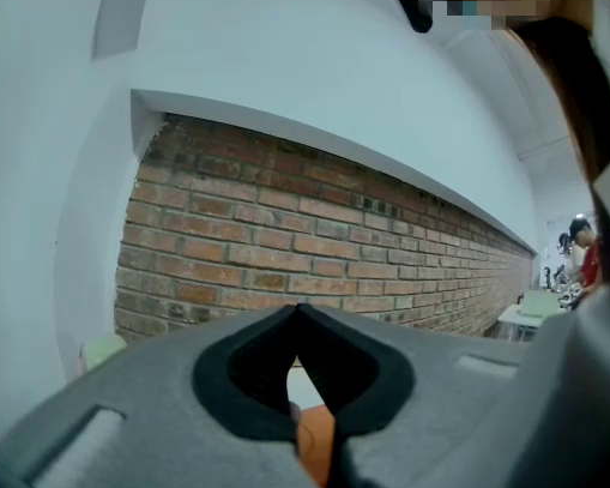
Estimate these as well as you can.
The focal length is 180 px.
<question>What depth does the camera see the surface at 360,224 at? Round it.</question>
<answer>About 24 in.</answer>
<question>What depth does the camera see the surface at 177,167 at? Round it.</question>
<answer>About 16 in.</answer>
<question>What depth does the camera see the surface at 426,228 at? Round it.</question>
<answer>About 29 in.</answer>
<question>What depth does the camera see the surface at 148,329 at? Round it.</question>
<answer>About 15 in.</answer>
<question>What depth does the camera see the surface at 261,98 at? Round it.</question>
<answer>About 13 in.</answer>
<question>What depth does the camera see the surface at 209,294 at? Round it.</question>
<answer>About 17 in.</answer>
